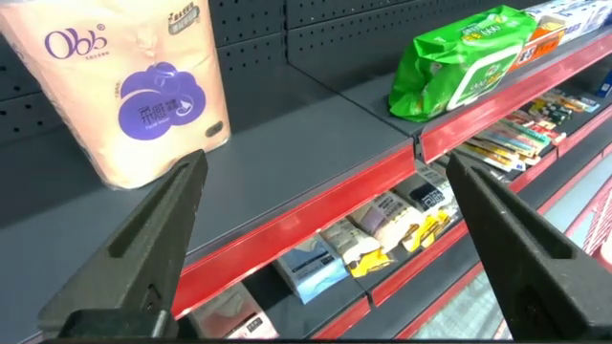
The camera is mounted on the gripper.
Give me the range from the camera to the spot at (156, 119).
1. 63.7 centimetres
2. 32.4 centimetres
2
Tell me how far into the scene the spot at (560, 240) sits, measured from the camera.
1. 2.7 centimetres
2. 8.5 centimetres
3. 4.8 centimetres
2
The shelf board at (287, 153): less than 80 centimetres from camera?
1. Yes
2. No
1
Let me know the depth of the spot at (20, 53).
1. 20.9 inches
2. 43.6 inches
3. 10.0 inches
3
